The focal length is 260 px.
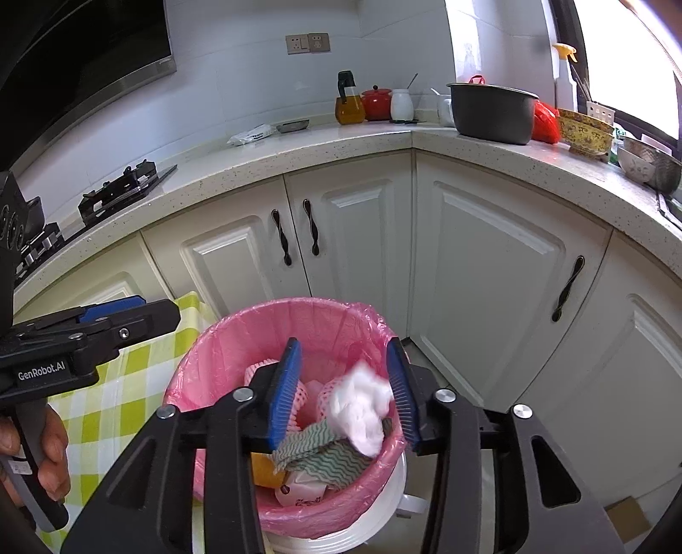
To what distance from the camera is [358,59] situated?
0.811 meters

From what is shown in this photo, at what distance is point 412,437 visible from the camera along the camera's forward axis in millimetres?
72

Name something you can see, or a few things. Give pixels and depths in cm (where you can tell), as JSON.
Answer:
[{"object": "pink bag", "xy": [276, 308], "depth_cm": 30.4}, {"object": "countertop", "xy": [468, 149], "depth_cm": 37.0}, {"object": "green-checked cloth", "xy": [111, 409]}, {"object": "stove", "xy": [122, 187]}]

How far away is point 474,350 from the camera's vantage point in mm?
602

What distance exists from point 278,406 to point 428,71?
35.07 inches

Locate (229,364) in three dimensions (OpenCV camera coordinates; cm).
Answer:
(-14.1, 10.2, 29.4)

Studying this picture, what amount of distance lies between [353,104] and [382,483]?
0.878 metres

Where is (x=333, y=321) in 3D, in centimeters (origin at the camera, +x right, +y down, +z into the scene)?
(-1.0, 4.4, 29.6)

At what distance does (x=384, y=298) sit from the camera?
76.4cm

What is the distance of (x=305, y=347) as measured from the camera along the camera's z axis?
34.2 cm

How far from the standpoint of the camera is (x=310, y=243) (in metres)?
0.560

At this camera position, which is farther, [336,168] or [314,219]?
[314,219]

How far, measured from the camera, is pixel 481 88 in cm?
30.3

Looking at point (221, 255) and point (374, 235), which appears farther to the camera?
point (374, 235)

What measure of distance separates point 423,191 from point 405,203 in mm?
54

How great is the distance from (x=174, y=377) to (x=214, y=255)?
0.307 meters

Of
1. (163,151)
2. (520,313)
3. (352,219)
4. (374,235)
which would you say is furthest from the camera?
(163,151)

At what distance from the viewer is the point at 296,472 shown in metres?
0.236
